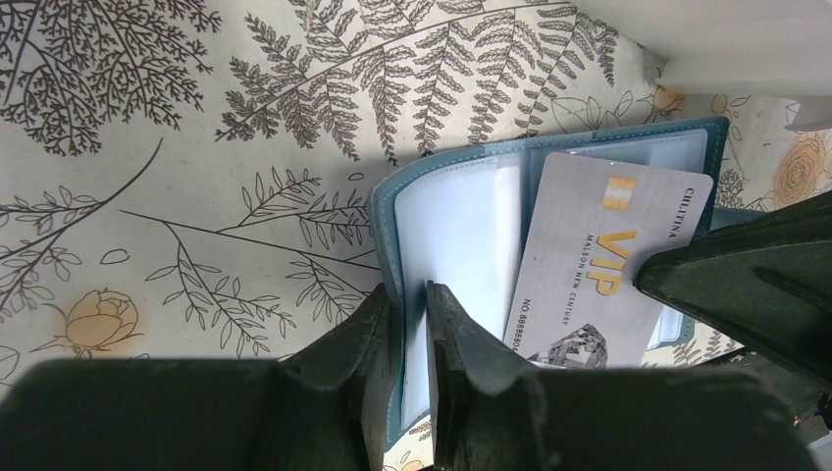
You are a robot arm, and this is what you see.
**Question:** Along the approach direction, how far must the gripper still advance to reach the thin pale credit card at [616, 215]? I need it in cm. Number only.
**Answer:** 2.2

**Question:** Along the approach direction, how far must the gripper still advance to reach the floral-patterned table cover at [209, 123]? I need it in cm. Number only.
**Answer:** 1.6

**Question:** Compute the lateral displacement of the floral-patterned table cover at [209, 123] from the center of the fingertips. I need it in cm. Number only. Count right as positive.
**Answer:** -5.5

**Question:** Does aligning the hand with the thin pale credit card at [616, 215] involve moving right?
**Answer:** yes

